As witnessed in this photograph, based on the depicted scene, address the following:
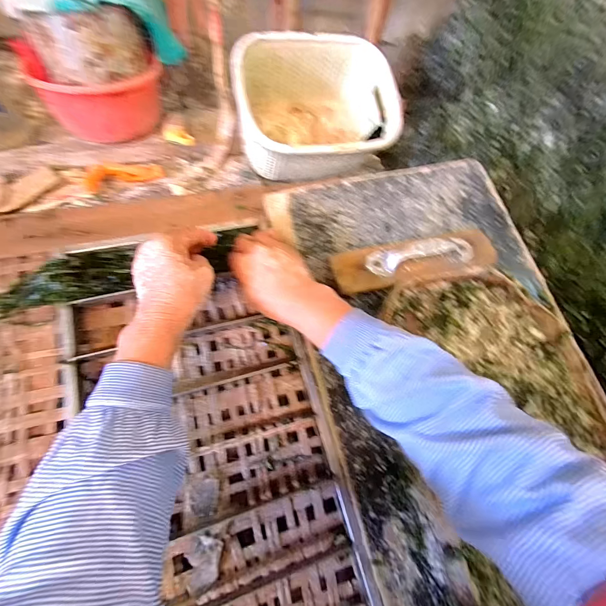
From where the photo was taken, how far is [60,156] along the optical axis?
470mm

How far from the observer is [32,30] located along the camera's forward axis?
382 millimetres

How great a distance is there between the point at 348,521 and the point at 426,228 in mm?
366

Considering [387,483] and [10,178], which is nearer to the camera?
[387,483]

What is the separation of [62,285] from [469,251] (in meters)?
0.48

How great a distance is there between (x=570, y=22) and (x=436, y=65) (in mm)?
222

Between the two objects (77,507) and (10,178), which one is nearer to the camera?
(77,507)

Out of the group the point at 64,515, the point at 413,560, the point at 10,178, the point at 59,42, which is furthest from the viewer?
the point at 10,178

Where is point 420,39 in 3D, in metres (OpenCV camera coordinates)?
(0.249, -0.557, 0.644)

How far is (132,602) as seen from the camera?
6.68 inches

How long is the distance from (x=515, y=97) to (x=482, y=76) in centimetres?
7.6

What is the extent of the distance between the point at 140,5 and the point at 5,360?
0.47 m

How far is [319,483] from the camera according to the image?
13.09 inches

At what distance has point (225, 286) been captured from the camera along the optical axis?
15.51 inches

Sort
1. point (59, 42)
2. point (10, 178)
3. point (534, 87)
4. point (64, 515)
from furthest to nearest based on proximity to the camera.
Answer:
1. point (534, 87)
2. point (10, 178)
3. point (59, 42)
4. point (64, 515)

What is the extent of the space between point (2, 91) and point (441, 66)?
721 millimetres

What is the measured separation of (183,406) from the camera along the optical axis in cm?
33.7

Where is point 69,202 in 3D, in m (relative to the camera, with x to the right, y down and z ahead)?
(-0.334, -0.144, 0.436)

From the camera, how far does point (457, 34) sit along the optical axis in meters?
0.56

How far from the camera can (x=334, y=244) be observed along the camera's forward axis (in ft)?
1.30

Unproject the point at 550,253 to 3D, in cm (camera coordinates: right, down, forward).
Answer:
(56.2, -11.1, 69.1)

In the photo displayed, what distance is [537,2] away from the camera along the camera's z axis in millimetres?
525

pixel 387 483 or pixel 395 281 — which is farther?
pixel 395 281
